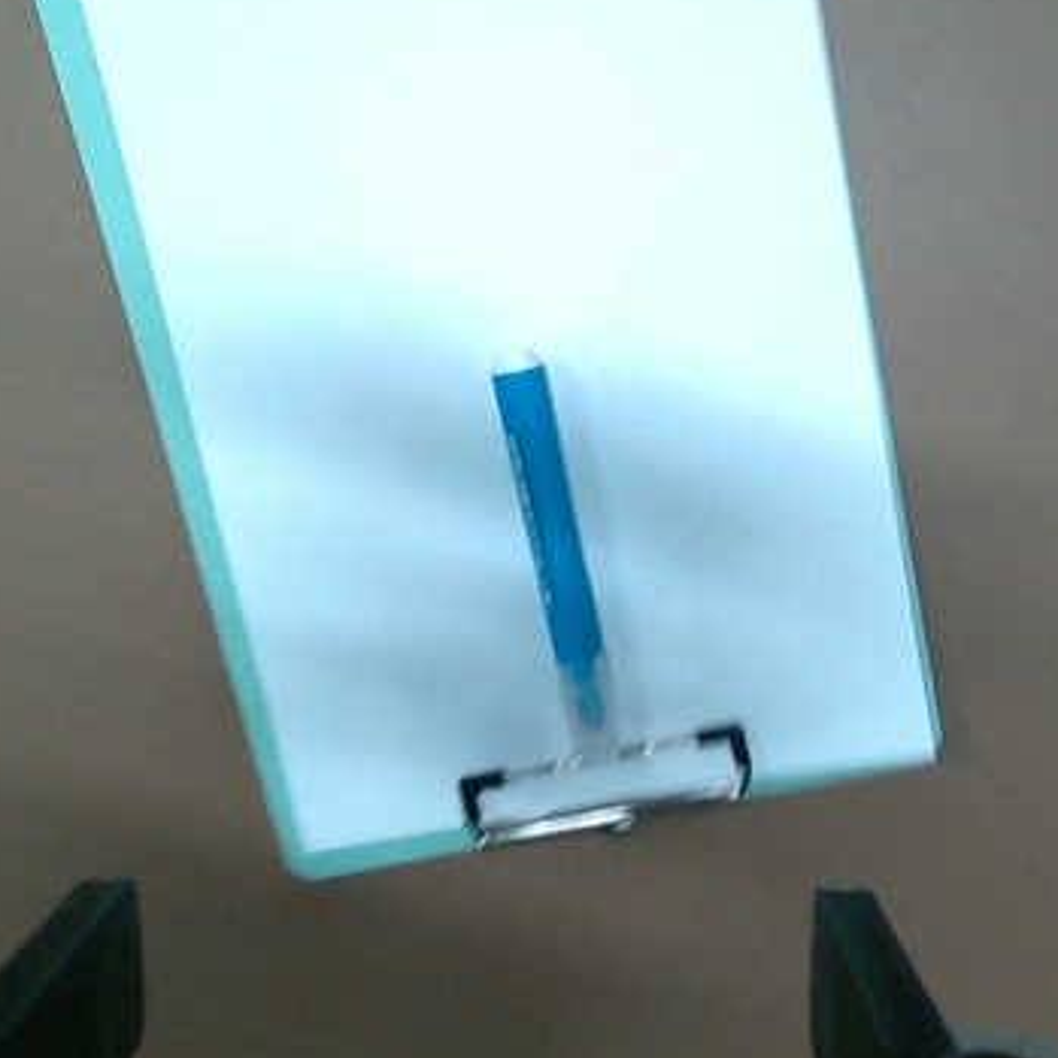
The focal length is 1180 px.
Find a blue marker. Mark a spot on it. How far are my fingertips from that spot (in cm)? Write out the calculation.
Where the fingertips would meet: at (487, 920), depth ≈ 16.4 cm
Blue marker: at (519, 380), depth ≈ 35.1 cm
Forward = object depth - fingertip depth = 35.1 - 16.4 = 18.7 cm
Right of the fingertips ≈ -0.3 cm
Down from the fingertips ≈ -9.3 cm
Total distance = √(forward² + right² + down²) = √(18.7² + (-0.3)² + (-9.3)²) = 20.9 cm
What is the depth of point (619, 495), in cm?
36.8
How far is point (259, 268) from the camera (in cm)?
35.7
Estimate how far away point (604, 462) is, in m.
0.37
